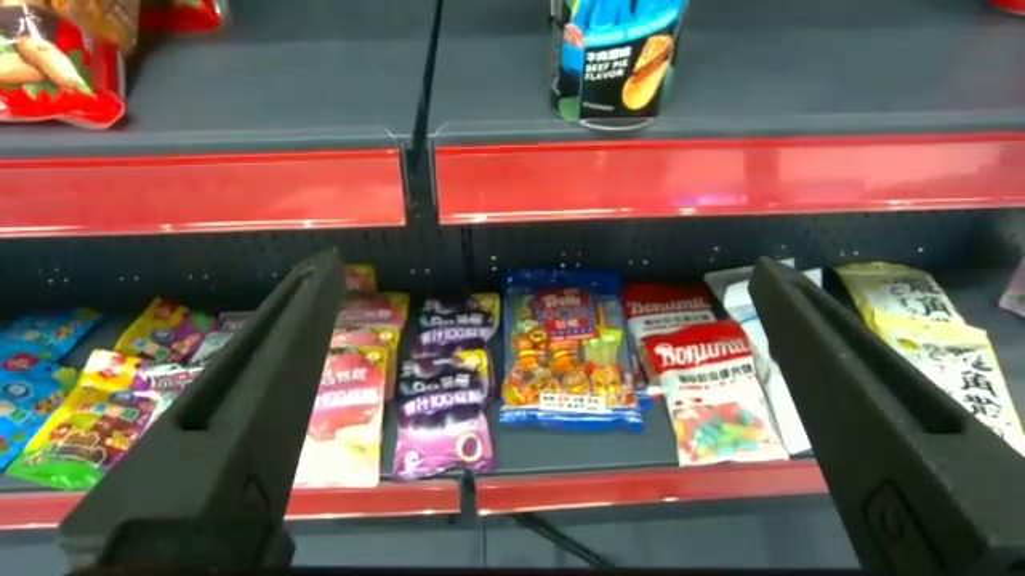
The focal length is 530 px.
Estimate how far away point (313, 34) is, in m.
0.390
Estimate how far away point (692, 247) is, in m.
0.754
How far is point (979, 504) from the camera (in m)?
0.069
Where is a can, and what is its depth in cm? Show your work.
Pixel: (614, 34)
Opposite edges: (551, 64), (673, 64)
Size in pixels = 673 - 551 = 122 px
True size ~ 6.2 cm
Depth = focal length * true size / size in pixels = 530 * 6.2 / 122 = 26.9 cm
